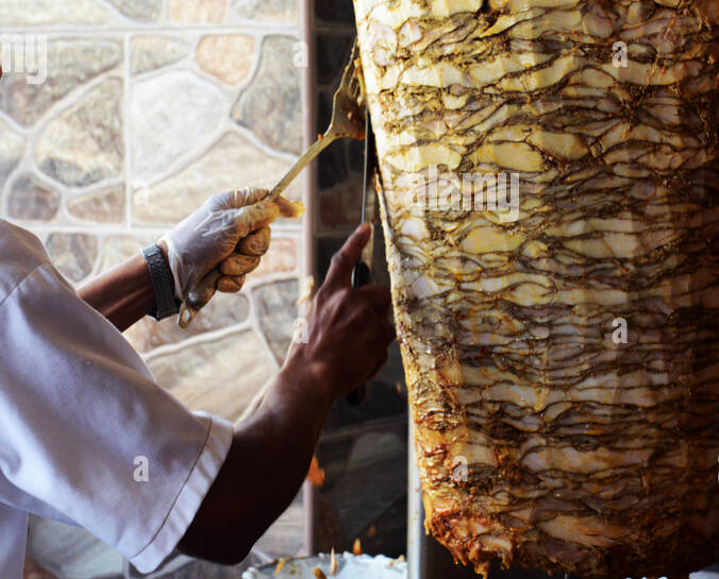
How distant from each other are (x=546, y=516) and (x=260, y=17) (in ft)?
7.19

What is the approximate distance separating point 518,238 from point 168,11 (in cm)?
234

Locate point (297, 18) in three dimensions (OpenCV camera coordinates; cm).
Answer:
(-15, -67, 322)

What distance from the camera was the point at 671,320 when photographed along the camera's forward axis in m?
1.26

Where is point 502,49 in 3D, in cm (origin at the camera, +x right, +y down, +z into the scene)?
(14, -23, 124)

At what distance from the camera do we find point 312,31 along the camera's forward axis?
3.21m

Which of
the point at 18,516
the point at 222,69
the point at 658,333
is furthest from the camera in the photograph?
the point at 222,69

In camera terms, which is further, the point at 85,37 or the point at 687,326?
the point at 85,37

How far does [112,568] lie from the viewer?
3.65 metres

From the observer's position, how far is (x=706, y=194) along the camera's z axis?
1.26m

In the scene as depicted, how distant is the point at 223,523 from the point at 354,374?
0.26 metres

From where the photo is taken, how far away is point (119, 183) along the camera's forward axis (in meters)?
3.50

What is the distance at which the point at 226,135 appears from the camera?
335 centimetres

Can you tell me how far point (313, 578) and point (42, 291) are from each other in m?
1.05

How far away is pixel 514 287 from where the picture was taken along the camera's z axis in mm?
1283

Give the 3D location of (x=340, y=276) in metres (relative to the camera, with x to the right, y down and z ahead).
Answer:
(-0.02, -0.02, 1.67)

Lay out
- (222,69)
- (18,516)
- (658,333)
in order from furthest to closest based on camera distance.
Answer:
(222,69) → (18,516) → (658,333)

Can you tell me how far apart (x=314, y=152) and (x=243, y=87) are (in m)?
1.71

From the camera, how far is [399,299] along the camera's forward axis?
1.42 m

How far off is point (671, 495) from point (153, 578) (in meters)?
2.48

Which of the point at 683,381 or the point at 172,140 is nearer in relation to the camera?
the point at 683,381

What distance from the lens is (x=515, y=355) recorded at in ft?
4.29
